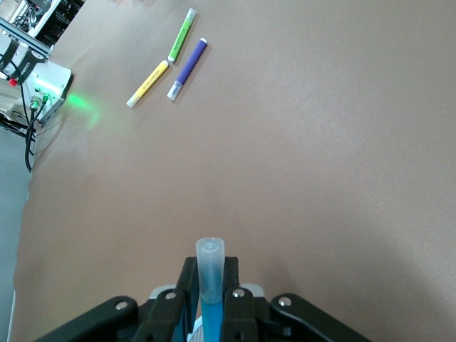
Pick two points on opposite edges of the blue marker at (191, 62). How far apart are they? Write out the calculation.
Actual size ≈ 13.2 cm
Endpoints: (169, 98), (205, 40)
Size in the image = √((205 − 169)² + (98 − 40)²) = 68 px
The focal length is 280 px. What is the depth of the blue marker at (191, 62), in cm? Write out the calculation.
Depth = focal length × actual size / size in the image = 280 × 13.2 / 68 = 54.4 cm
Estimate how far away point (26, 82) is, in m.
0.94
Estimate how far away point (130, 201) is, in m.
0.49
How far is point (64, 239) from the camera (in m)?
0.59
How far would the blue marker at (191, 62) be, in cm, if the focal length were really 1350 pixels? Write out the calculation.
Depth = focal length × actual size / size in the image = 1350 × 13.2 / 68 = 262.1 cm
